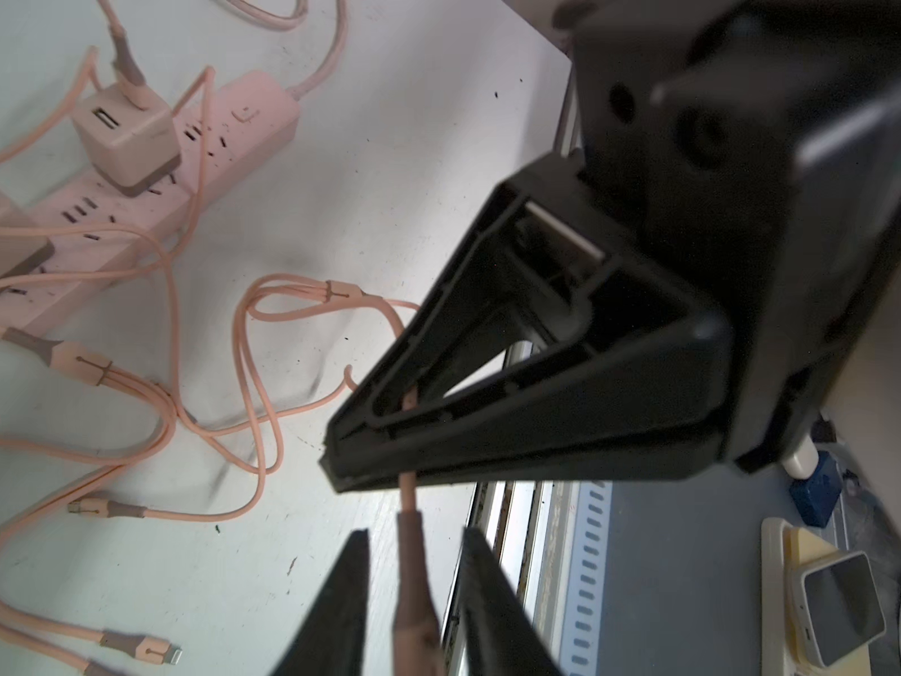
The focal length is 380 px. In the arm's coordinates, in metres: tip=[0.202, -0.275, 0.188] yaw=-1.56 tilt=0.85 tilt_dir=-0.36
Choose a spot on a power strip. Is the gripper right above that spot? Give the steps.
Power strip: pixel (253, 109)
Spot straight below the gripper: (315, 494)
Gap right in the picture: about -0.067 m
Gap up in the picture: about 0.246 m
Picture right, in the arm's axes = (cos(yaw), sin(yaw)) = (cos(-1.56), sin(-1.56)) = (0.011, -1.000)
Picture up, in the arm's axes = (-sin(yaw), cos(yaw)) = (1.000, 0.011)
Move = gap right * picture right + gap up * picture up = -0.067 * (0.011, -1.000) + 0.246 * (1.000, 0.011) = (0.245, 0.070) m
Goal = tip + move = (0.202, -0.275) + (0.245, 0.070) = (0.447, -0.205) m
Distance to move = sqrt(0.245^2 + 0.070^2) = 0.255 m
Lined up (within 0.02 m)? 0.255 >= 0.02, so no
